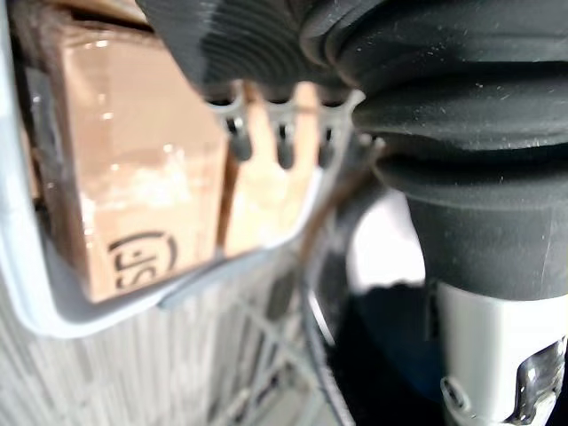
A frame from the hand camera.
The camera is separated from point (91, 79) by 0.214 m.
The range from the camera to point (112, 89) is 0.229 m.
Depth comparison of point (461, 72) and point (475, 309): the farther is point (475, 309).
